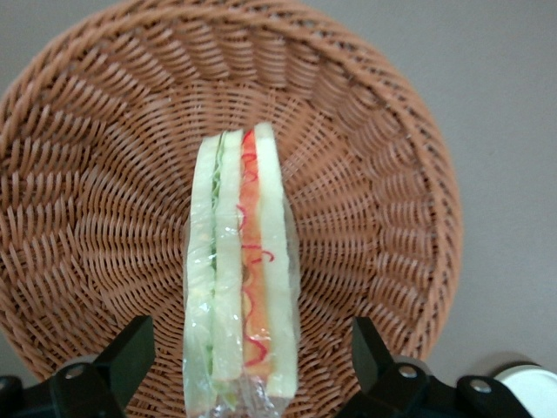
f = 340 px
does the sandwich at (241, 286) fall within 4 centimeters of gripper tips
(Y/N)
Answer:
Y
